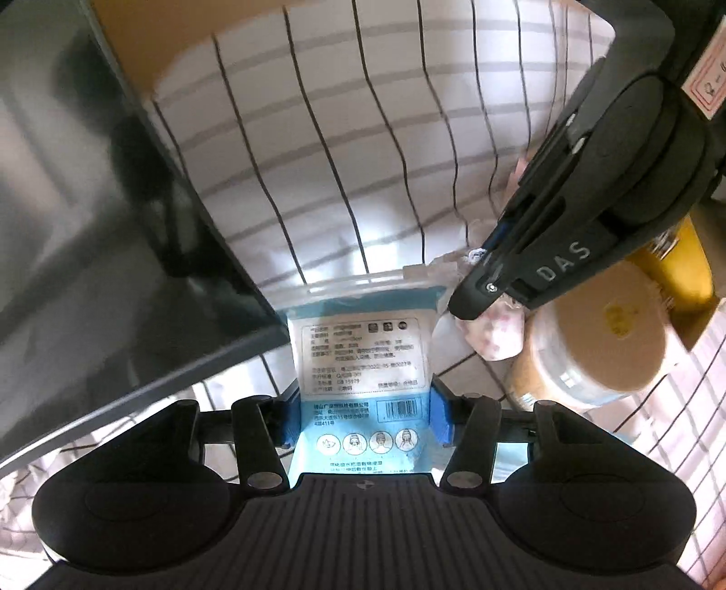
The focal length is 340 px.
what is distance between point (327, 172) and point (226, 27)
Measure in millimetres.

123 millimetres

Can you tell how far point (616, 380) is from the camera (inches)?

4.8 inches

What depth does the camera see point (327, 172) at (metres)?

0.217 metres

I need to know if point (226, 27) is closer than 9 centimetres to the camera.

no

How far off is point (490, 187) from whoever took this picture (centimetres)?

26.8 centimetres

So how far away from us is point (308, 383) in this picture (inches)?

5.0 inches

